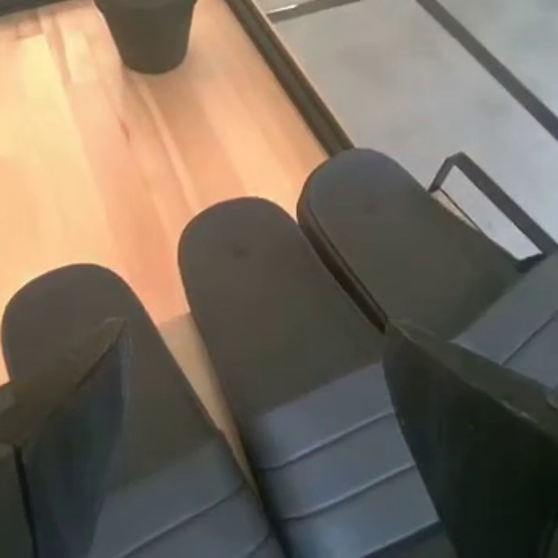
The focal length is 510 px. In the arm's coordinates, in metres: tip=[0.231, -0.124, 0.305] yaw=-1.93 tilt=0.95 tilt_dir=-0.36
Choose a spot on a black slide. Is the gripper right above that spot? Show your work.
Black slide: pixel (181, 511)
Where the gripper would land: (236, 474)
Offset right in the picture ≈ -0.021 m
Offset up in the picture ≈ -0.014 m
Picture right, in the arm's axes = (cos(yaw), sin(yaw)) = (cos(-1.93), sin(-1.93)) = (-0.352, -0.936)
Picture up, in the arm's axes = (-sin(yaw), cos(yaw)) = (0.936, -0.352)
Move = offset right × picture right + offset up × picture up = -0.021 × (-0.352, -0.936) + (-0.014) × (0.936, -0.352) = (-0.006, 0.025) m
Target = tip + move = (0.231, -0.124) + (-0.006, 0.025) = (0.225, -0.099) m
Length of the move = √((-0.006)² + 0.025²) = 0.026 m
Lined up (within 0.02 m)? 0.026 ≥ 0.02, so no
